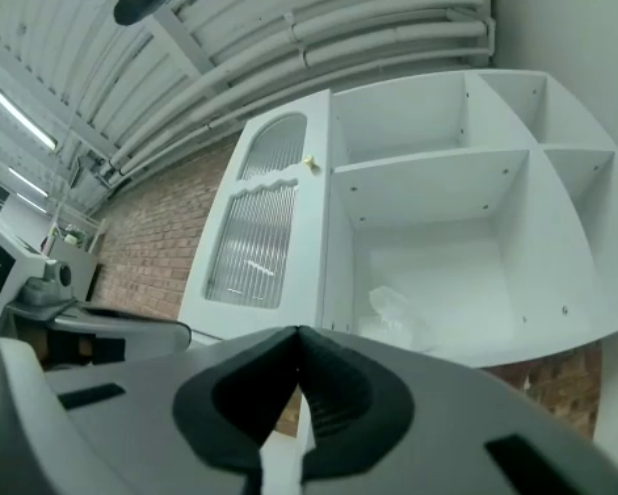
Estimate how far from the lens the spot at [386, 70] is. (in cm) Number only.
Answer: 81.1
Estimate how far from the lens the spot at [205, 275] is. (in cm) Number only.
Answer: 36.3
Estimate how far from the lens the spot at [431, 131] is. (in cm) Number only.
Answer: 51.6
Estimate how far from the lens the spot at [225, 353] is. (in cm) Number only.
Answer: 7.0
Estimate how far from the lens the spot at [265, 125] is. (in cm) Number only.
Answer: 51.7
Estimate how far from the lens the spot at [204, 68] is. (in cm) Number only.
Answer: 94.8
